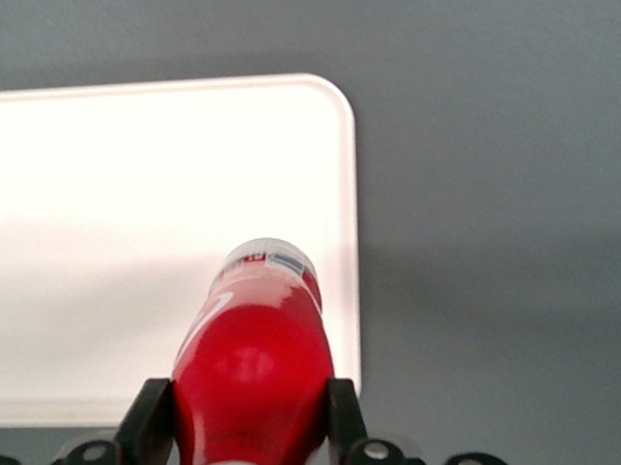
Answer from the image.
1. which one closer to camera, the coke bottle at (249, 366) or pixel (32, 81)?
The coke bottle at (249, 366), by the look of it.
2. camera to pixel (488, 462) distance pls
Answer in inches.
4.0 in from the camera.
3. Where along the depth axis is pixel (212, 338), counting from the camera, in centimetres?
Roughly 15.6 cm from the viewpoint.
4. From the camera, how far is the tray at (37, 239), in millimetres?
Around 400 mm.
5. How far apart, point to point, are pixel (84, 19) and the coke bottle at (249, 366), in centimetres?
Somewhere around 33.1 cm.
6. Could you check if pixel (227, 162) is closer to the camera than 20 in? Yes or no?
yes
